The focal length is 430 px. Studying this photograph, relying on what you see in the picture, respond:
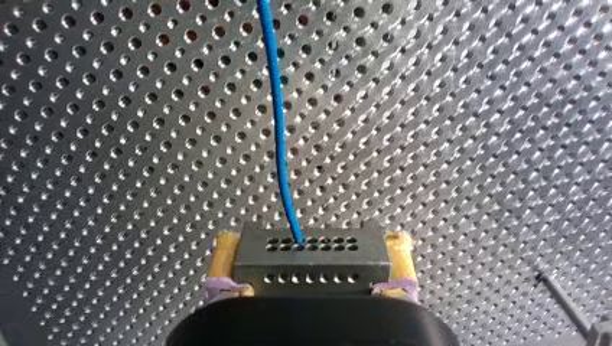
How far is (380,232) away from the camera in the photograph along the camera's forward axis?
0.124 meters

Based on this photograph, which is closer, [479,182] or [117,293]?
[479,182]

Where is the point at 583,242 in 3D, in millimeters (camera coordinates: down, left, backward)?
(57, -271, -429)

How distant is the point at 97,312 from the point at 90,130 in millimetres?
196

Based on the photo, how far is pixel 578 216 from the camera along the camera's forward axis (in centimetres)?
41.2

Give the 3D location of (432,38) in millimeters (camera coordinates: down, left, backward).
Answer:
(-108, -92, -321)

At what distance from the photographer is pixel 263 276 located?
0.374ft

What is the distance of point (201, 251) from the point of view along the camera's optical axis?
403mm

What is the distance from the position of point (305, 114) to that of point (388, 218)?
0.130m

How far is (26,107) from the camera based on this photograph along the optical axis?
1.072 ft

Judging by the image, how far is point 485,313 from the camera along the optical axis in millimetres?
472

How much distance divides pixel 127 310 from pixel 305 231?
374 mm

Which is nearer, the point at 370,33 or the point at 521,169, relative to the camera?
the point at 370,33

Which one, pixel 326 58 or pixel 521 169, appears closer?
pixel 326 58

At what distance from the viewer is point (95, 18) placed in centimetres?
30.1

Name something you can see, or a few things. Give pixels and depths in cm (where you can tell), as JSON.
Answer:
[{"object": "grey connector block", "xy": [311, 268], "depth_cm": 11.3}, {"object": "thin blue cable", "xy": [279, 121]}]

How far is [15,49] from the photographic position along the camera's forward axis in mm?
306

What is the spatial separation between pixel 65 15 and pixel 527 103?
1.148 ft
